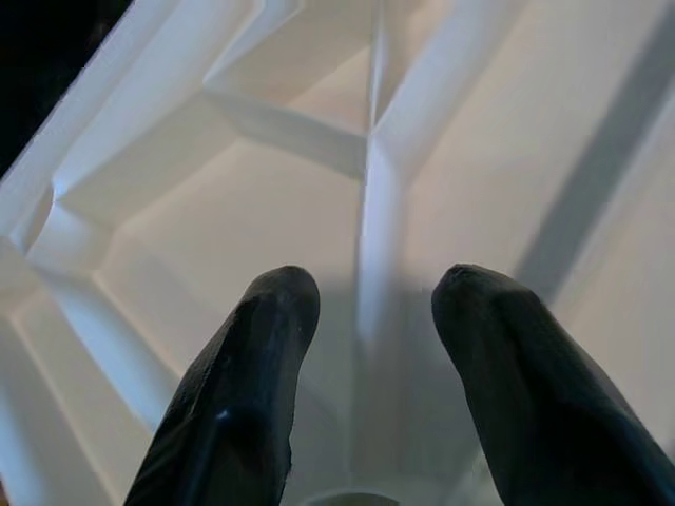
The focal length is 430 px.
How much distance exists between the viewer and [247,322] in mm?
72

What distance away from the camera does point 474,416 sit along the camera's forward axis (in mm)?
89

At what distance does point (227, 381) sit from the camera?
0.063 metres

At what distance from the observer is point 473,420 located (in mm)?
90

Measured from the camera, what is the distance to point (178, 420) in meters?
0.061

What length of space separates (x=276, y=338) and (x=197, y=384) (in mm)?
14

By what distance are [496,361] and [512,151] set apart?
3.15 inches

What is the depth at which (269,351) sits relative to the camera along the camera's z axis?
0.225 ft

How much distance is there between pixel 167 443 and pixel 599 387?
2.41 inches

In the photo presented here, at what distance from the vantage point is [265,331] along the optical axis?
0.071 metres

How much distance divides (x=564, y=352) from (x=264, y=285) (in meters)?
0.055

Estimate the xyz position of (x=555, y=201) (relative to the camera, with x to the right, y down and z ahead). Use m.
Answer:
(0.060, -0.015, 0.120)

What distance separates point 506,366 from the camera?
0.067 meters

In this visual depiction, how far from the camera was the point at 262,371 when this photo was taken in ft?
0.214

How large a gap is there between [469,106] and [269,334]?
0.340ft

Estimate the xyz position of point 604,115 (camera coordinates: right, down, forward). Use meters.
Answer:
(0.075, -0.040, 0.122)

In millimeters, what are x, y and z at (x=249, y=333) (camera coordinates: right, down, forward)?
(-15, 13, 70)
